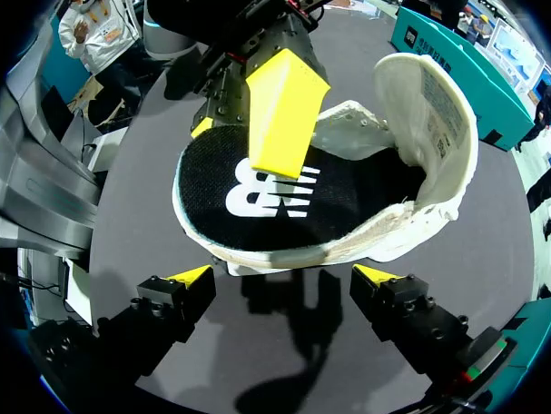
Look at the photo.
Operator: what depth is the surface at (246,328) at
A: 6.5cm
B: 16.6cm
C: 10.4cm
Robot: B
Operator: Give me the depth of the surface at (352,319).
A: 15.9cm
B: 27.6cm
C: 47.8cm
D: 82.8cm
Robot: A
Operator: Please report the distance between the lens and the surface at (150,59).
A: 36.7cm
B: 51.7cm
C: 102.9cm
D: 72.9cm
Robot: D
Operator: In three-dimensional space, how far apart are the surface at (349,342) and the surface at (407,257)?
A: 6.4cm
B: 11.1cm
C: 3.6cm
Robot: B
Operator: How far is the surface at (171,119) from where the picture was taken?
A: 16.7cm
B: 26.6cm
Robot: B
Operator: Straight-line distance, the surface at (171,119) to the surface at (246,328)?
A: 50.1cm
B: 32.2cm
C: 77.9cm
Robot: B
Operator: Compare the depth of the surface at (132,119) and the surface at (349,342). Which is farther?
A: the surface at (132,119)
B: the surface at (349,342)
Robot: A
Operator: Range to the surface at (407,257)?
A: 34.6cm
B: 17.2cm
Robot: B
